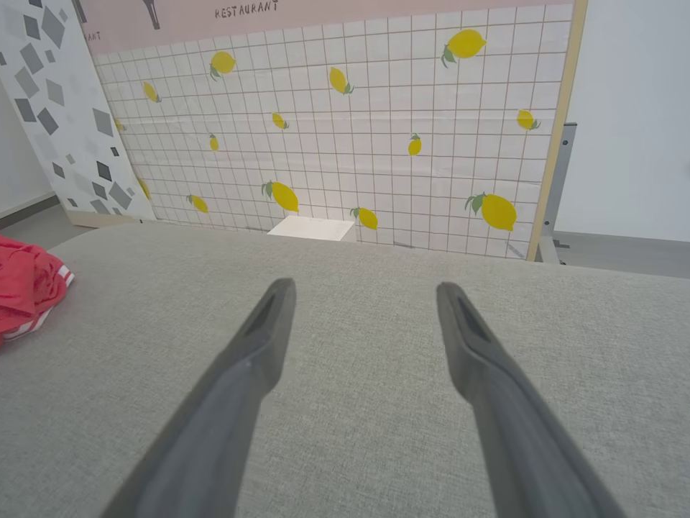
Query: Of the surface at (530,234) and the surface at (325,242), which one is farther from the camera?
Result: The surface at (530,234).
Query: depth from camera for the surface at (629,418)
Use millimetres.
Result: 211 millimetres.
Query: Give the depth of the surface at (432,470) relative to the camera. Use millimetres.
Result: 199 millimetres.
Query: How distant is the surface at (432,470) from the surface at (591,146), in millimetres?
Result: 957 millimetres.
